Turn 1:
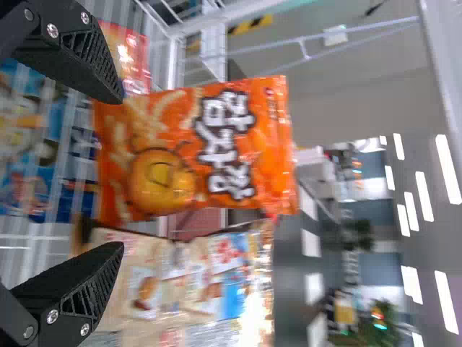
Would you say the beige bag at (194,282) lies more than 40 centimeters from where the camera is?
No
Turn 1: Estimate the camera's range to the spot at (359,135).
The spot at (359,135) is at a depth of 208.3 centimeters.
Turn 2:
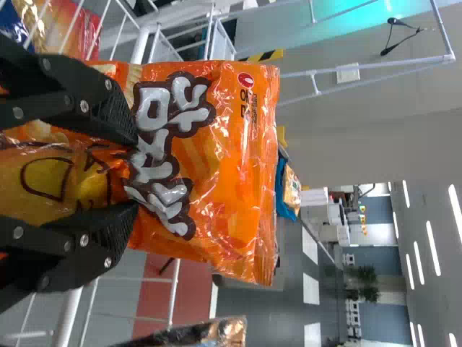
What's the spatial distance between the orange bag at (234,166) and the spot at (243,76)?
The straight-line distance between the orange bag at (234,166) and the spot at (243,76) is 5.7 centimeters.
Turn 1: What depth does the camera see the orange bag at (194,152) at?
Relative to the camera, the orange bag at (194,152) sits at a depth of 29.4 centimeters.
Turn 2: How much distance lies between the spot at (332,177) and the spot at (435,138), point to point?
The distance from the spot at (332,177) to the spot at (435,138) is 65.0 centimeters.
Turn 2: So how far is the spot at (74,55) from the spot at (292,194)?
The distance from the spot at (74,55) to the spot at (292,194) is 119.7 centimeters.
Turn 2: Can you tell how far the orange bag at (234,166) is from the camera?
Along the camera's viewing axis, the orange bag at (234,166) is 16.1 centimeters out.
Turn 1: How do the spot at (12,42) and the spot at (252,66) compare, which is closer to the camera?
Comparing how far the spot at (12,42) and the spot at (252,66) are from the camera, the nearer is the spot at (12,42).
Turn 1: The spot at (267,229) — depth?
From where the picture was taken, the spot at (267,229) is about 31.6 centimeters away.
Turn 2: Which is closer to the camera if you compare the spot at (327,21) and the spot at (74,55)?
Looking at the spot at (327,21) and the spot at (74,55), what sits nearer the lens is the spot at (74,55).
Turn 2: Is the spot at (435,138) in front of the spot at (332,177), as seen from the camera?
Yes
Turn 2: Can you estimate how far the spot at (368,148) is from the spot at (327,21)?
Measured point to point, the spot at (327,21) and the spot at (368,148) are 80.6 centimeters apart.
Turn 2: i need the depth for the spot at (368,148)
The scene depth at the spot at (368,148) is 161.8 centimeters.
